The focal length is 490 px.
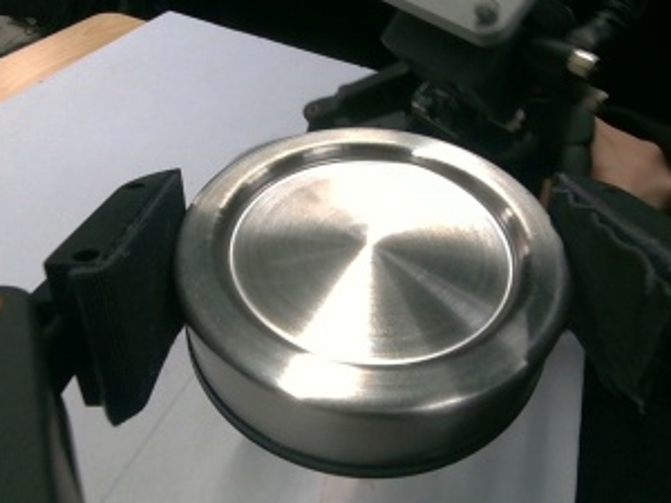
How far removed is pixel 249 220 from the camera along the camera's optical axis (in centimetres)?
10.1

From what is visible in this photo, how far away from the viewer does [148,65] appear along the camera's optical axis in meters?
0.48

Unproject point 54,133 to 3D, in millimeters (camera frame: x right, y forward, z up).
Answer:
(-231, 396, 97)

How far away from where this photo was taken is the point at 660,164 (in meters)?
0.21

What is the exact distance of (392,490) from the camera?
233 millimetres

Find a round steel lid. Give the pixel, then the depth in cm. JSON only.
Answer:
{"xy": [370, 267], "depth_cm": 9.4}

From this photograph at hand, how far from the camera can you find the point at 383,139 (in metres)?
0.12

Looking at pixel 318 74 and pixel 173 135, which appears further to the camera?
pixel 318 74

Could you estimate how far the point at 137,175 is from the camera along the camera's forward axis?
369mm

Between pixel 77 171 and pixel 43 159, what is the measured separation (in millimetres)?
31

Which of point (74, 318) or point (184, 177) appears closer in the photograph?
point (74, 318)

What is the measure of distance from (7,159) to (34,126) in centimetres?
4.6

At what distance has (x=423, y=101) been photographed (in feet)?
0.56

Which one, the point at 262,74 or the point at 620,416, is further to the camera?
the point at 262,74

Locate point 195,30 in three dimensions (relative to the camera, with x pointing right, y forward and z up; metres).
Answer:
(-0.159, 0.550, 0.252)

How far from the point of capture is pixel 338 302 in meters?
0.09
